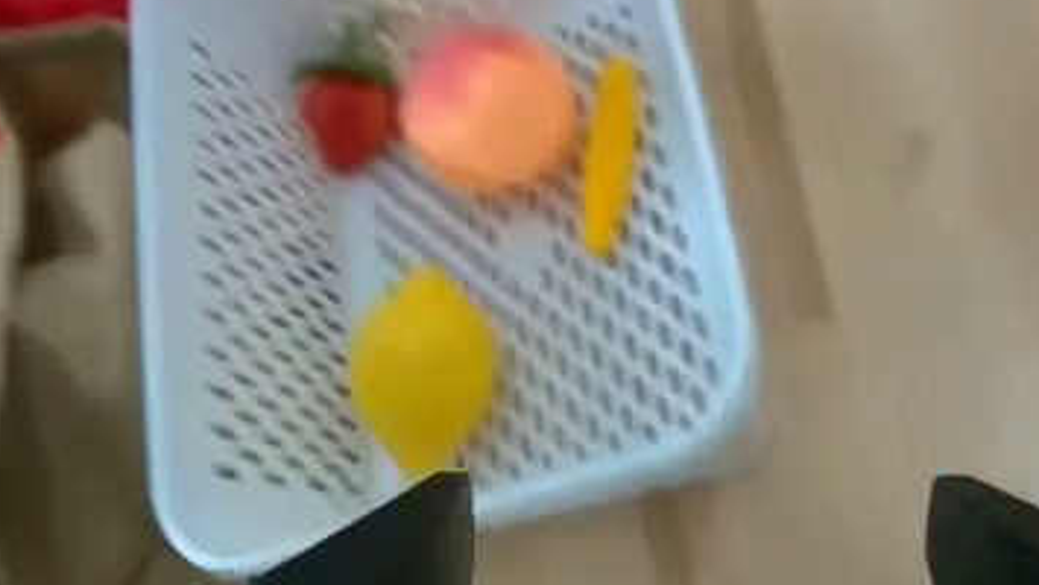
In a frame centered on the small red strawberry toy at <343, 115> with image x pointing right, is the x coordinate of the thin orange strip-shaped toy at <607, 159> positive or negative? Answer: Positive.
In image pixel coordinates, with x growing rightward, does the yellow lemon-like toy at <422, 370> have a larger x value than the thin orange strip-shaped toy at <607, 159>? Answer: No.
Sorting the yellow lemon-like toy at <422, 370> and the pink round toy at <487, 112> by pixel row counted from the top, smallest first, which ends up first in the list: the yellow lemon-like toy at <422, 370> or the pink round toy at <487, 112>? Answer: The pink round toy.
